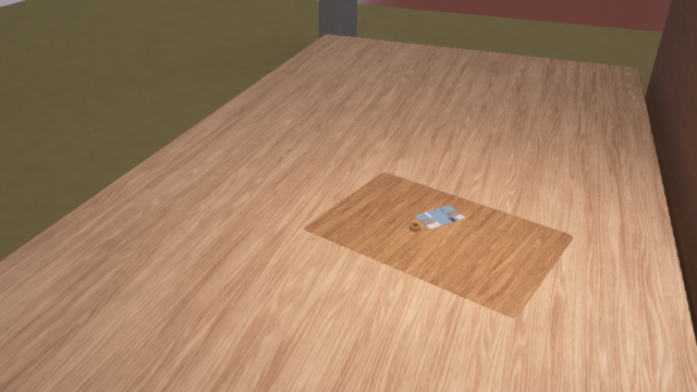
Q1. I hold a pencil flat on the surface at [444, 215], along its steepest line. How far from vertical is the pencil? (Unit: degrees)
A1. 90

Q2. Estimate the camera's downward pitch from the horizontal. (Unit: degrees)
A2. 30

